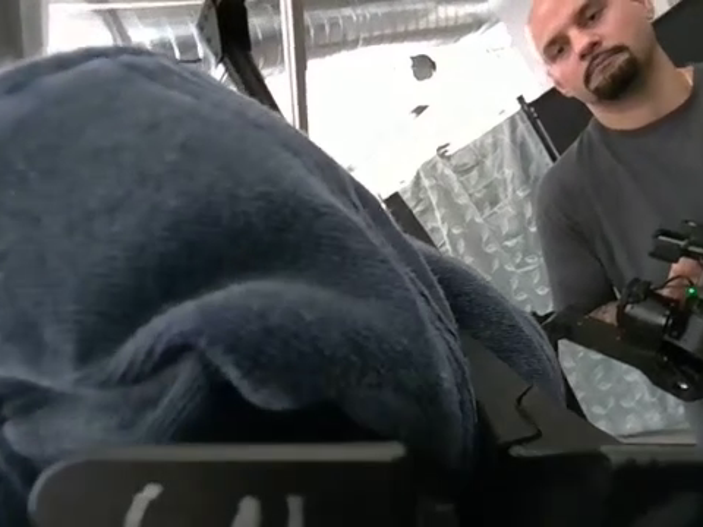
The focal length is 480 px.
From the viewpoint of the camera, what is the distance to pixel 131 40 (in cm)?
245.0

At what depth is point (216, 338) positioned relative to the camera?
7.0 centimetres

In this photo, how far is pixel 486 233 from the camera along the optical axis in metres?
2.621

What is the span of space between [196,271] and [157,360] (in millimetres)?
15

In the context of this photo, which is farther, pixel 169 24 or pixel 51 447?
pixel 169 24

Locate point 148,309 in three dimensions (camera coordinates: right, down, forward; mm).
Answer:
(-32, 7, 77)

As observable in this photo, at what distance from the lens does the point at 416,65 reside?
3892 millimetres

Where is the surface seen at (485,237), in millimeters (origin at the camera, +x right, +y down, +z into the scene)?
(763, -145, 2643)

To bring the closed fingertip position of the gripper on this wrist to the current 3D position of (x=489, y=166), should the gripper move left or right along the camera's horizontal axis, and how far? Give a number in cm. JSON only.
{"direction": "right", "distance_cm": 71.2}

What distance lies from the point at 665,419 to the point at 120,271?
2.850 m

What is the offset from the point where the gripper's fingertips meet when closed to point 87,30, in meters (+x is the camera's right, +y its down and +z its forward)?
(-1.251, -1.114, 2.219)

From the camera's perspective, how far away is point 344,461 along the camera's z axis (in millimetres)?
35

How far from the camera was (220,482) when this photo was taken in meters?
0.036

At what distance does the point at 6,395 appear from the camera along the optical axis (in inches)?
3.13

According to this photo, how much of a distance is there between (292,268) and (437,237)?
286.0 cm

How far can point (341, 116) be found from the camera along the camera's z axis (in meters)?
3.712

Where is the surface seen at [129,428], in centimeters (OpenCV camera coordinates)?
(-3.3, 2.5, 7.3)

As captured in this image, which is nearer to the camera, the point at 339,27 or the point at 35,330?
the point at 35,330

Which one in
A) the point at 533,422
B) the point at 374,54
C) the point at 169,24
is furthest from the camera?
the point at 374,54

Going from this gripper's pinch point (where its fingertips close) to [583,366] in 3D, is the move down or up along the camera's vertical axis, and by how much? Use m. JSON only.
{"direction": "down", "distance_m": 0.546}

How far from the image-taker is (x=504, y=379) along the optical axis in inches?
2.97

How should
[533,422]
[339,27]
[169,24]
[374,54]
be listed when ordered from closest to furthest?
[533,422]
[169,24]
[339,27]
[374,54]

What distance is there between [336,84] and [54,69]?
3830mm

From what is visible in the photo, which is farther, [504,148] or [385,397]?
[504,148]

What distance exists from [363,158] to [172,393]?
3.797 metres

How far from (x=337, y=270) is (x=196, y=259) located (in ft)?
0.072

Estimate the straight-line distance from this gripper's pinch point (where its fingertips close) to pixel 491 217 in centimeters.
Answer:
258.5
